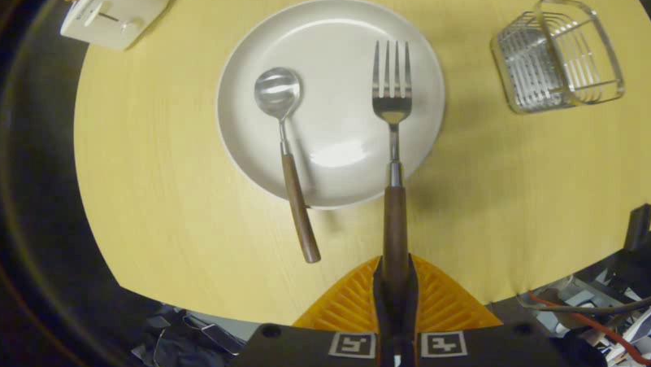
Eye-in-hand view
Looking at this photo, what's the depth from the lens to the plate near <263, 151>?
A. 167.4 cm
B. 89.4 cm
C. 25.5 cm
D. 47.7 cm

C

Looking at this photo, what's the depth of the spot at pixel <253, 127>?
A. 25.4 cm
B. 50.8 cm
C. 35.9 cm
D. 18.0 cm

A

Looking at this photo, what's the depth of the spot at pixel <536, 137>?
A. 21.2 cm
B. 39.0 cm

A

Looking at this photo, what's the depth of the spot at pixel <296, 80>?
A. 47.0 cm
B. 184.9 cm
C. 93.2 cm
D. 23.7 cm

D

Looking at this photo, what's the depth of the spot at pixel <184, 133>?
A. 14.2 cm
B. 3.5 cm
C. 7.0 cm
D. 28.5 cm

D

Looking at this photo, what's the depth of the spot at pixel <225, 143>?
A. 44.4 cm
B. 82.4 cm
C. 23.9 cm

C

